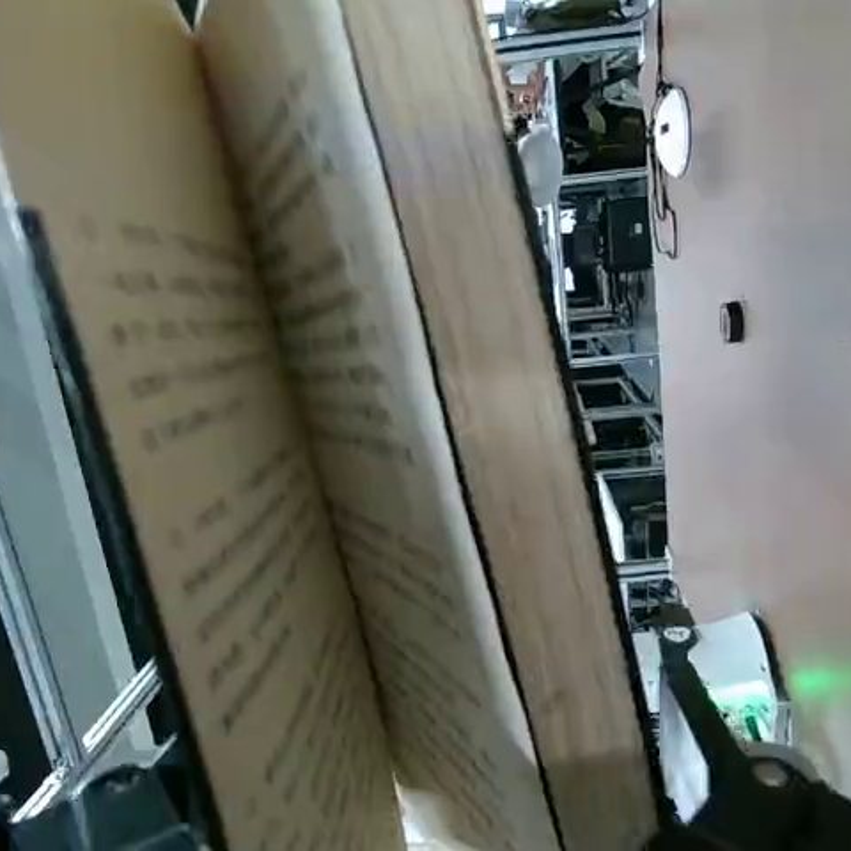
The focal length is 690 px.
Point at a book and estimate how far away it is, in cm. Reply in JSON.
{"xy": [268, 194], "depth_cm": 12.6}
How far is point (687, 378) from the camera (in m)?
1.283
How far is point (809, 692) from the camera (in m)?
0.812
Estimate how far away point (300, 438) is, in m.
0.154
